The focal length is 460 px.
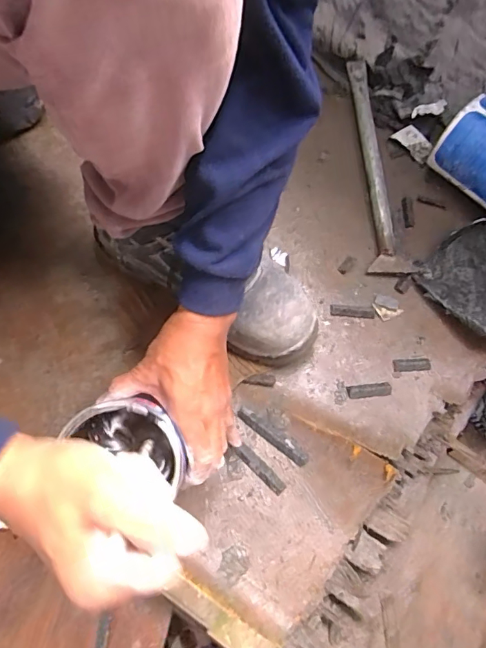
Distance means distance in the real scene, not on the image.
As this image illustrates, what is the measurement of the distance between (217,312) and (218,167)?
4.58 inches

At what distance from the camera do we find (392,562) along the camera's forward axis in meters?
0.479

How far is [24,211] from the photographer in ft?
2.082

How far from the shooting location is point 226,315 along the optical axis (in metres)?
0.399

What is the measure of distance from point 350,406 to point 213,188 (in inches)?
12.01

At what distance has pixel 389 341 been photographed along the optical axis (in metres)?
0.557

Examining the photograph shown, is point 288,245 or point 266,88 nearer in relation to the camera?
point 266,88

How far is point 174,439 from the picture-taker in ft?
1.218

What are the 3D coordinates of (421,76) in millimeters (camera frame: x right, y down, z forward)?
(258, -357, 663)

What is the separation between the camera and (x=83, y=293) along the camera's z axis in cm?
57.4

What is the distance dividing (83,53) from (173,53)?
1.54 inches

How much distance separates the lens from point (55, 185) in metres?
0.649

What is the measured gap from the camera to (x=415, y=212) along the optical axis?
0.629 metres

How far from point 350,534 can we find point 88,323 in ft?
1.240

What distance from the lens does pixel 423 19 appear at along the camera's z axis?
610 millimetres

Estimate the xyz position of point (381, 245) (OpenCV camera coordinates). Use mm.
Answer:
(183, -103, 605)

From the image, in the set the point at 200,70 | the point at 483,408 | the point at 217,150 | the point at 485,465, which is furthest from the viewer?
the point at 483,408

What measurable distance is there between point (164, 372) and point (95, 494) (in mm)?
162

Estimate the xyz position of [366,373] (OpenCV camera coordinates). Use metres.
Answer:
(0.147, 0.059, 0.543)

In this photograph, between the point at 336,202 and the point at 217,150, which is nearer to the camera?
the point at 217,150

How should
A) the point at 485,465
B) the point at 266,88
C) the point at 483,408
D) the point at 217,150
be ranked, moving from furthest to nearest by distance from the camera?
the point at 483,408
the point at 485,465
the point at 217,150
the point at 266,88

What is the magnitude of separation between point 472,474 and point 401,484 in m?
0.091

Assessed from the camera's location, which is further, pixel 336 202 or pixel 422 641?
pixel 336 202
